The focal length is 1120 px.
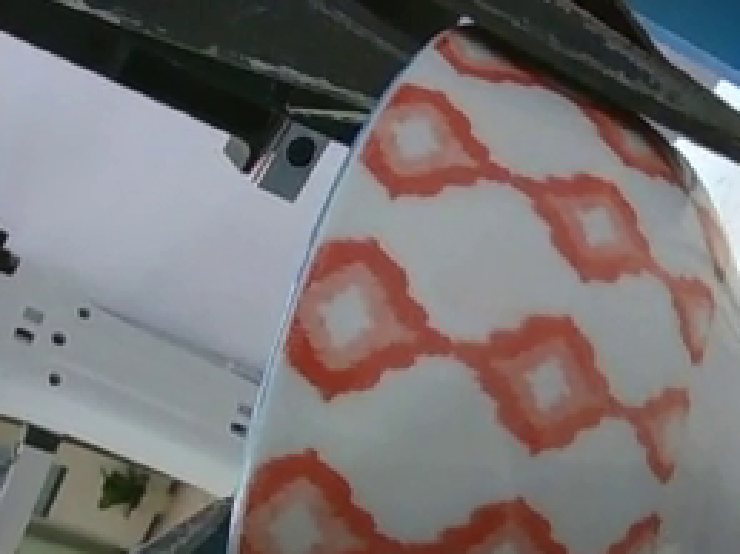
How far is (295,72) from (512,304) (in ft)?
0.166

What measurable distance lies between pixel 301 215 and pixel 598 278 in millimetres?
761

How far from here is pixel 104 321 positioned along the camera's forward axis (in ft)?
1.787

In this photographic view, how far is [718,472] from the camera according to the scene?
13.3cm

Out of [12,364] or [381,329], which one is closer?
[381,329]

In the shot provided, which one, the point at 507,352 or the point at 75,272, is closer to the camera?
the point at 507,352

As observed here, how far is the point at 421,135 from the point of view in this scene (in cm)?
13.1

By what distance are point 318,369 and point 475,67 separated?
0.046 meters

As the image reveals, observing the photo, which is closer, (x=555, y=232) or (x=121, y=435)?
(x=555, y=232)

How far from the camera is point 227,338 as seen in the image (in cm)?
97.5

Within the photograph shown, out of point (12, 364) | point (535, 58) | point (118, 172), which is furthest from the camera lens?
point (118, 172)

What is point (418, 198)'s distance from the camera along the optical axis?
12.6cm

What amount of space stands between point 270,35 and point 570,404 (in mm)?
66

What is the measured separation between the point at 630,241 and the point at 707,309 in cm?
1.5

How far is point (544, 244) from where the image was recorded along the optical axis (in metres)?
0.126

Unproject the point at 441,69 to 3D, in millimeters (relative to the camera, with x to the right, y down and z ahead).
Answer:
(9, -25, 140)

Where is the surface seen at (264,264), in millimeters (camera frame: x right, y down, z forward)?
(-81, -9, 919)

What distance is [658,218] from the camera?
0.135 metres

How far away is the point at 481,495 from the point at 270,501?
0.022 meters

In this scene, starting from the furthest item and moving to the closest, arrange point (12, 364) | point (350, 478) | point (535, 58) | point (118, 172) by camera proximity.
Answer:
point (118, 172) → point (12, 364) → point (535, 58) → point (350, 478)

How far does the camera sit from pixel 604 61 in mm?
143

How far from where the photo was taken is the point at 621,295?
12.7cm

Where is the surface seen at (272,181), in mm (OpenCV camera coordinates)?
(-17, -18, 216)
